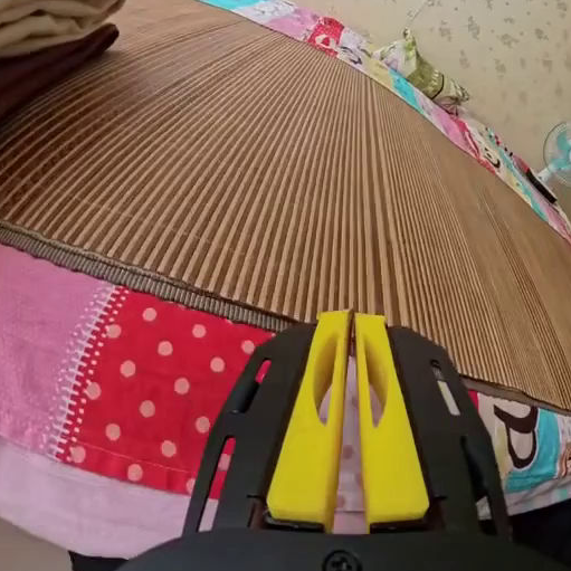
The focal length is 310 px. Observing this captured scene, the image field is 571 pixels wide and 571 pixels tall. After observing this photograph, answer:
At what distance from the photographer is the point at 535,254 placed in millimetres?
668

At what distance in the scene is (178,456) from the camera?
0.155m

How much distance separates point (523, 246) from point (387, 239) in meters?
0.564

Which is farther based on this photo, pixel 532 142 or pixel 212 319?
pixel 532 142

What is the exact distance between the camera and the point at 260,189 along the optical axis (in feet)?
1.030

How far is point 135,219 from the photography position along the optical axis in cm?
23.3

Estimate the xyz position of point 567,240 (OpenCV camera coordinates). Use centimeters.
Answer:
(127.7, -25.0, 105.7)

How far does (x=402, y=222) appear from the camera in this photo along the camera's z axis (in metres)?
0.396

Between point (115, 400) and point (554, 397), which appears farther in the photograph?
point (554, 397)

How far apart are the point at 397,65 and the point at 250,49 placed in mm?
1003

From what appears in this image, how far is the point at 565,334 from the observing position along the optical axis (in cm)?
47.3

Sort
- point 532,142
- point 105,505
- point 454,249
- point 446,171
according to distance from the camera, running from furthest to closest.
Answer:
point 532,142, point 446,171, point 454,249, point 105,505

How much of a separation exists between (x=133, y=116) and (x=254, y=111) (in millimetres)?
172

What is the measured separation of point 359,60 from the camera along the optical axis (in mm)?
979

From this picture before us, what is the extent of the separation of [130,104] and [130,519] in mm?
390

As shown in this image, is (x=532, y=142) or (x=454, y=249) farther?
(x=532, y=142)

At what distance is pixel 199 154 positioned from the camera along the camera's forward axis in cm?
30.9

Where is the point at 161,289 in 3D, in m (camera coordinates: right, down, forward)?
(-0.084, 0.002, 0.207)

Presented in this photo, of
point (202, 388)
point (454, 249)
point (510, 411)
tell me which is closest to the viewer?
point (202, 388)

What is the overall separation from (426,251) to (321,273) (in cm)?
18.7

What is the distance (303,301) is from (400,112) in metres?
0.770

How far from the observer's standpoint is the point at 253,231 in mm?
274

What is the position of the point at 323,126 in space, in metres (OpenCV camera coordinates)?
(0.050, -0.253, 0.469)
